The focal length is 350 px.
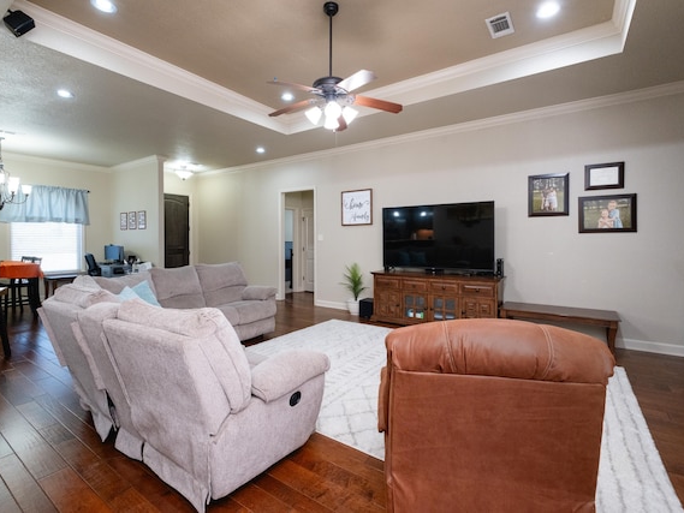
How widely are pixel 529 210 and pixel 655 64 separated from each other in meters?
1.75

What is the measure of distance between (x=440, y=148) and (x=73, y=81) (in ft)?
14.5

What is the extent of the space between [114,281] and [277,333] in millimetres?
2000

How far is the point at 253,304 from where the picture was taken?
426 cm

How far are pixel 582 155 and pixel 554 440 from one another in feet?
13.4

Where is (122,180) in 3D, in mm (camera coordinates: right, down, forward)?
(-4735, -1631, 7314)

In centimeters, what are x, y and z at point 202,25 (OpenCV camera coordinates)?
(-118, -196, 290)

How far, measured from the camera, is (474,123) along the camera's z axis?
4724mm

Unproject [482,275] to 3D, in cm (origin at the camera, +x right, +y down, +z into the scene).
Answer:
(182, 25, 457)

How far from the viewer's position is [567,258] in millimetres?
4249

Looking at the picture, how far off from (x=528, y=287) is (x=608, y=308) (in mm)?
825

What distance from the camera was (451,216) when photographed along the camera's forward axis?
15.6 feet

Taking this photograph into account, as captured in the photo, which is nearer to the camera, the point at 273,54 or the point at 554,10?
the point at 554,10

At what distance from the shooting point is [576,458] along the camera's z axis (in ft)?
3.71

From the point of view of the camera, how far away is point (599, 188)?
405 centimetres

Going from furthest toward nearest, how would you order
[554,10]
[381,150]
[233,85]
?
[381,150]
[233,85]
[554,10]

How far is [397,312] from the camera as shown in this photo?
4976 mm

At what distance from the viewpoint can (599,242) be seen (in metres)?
4.08

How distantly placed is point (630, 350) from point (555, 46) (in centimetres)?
328

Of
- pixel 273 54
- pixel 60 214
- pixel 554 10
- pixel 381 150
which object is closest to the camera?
pixel 554 10

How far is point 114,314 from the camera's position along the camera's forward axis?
5.84 ft

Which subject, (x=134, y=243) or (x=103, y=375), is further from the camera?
(x=134, y=243)

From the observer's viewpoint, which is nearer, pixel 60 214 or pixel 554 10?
pixel 554 10
